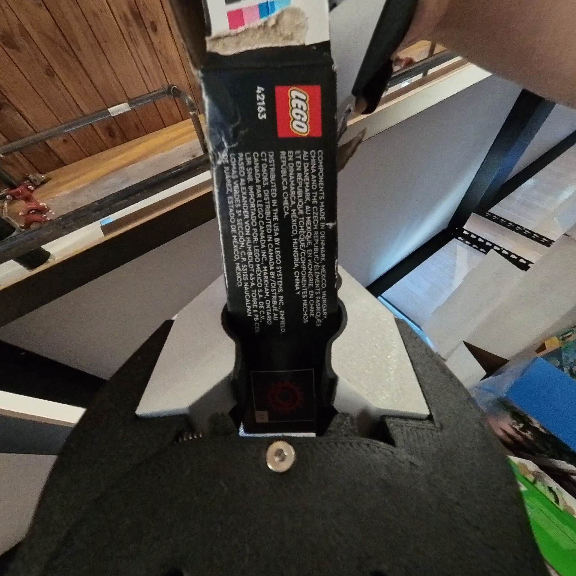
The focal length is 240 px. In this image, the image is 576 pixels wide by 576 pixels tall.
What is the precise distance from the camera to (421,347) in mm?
80

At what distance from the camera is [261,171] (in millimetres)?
79

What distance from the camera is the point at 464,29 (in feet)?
0.544

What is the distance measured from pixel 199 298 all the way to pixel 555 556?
1.504 ft

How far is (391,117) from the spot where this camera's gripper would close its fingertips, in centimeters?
35.2

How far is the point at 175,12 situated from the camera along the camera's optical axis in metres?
0.069

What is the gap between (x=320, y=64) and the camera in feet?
0.234

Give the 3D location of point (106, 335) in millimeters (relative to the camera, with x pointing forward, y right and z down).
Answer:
(349, -261, 69)

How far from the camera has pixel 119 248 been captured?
261 mm

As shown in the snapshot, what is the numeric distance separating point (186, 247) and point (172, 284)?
0.073m

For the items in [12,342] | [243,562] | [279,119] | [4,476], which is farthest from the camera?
[4,476]

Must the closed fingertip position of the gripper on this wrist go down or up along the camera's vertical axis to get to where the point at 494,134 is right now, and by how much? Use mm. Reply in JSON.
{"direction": "up", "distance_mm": 446}

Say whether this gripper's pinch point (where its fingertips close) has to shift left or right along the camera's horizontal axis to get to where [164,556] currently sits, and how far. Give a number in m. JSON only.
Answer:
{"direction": "left", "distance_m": 0.019}

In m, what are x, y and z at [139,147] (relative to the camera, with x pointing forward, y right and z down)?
(1.501, -0.923, -0.875)

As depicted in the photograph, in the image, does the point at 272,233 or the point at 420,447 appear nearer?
the point at 420,447

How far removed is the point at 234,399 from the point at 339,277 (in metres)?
0.071

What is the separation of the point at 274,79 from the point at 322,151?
24 mm

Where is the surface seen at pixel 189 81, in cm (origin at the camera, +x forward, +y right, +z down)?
(155.9, -63.6, -133.3)

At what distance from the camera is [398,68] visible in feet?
5.526

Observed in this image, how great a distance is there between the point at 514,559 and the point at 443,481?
0.012m

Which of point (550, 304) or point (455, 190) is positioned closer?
point (550, 304)

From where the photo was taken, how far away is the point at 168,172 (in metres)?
1.151

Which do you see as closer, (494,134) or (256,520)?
(256,520)

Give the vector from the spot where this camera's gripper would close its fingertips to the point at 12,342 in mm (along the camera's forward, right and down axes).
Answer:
(126, -317, 77)

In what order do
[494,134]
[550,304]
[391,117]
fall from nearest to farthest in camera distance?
[391,117] → [550,304] → [494,134]

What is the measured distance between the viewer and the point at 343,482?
0.046 m
